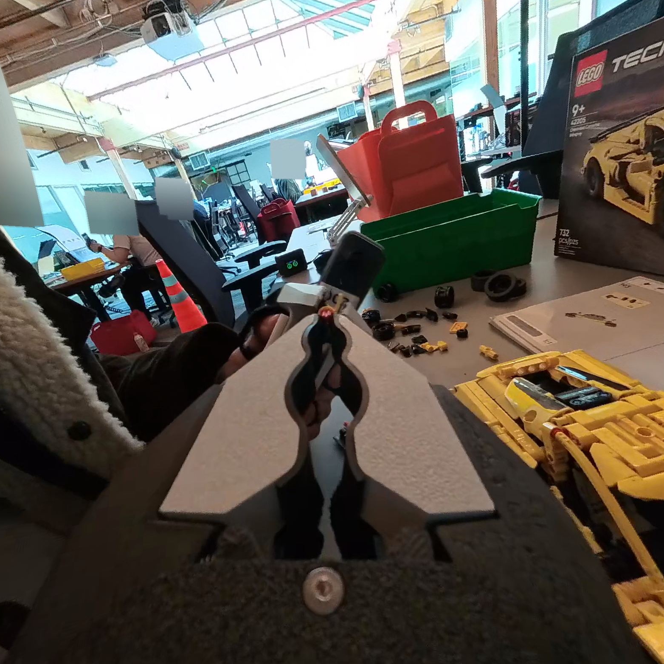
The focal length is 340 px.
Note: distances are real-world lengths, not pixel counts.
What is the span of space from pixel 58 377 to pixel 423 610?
0.260 metres

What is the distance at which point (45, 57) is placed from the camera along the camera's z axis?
4057 millimetres

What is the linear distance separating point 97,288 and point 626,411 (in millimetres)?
4344

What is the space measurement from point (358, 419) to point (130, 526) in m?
0.051

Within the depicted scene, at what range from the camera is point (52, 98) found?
4.972m

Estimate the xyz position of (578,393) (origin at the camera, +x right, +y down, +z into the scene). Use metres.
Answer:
(0.152, 0.040, 0.210)

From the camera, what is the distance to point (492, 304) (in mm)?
488

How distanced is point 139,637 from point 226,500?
0.023 metres

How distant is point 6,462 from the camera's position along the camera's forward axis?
21.5 cm

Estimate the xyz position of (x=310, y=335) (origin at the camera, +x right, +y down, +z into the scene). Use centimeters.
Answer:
(-0.7, 0.2, 12.0)

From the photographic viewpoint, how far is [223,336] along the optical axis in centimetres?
33.0

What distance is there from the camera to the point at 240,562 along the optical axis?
0.166ft

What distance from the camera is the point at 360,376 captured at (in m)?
0.097

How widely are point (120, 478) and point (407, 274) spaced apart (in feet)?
1.883

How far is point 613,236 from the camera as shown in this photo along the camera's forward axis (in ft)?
1.558

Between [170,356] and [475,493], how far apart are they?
327 millimetres

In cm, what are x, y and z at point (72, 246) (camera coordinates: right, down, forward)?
(-255.8, -82.3, 342.5)

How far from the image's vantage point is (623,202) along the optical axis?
45.2 centimetres
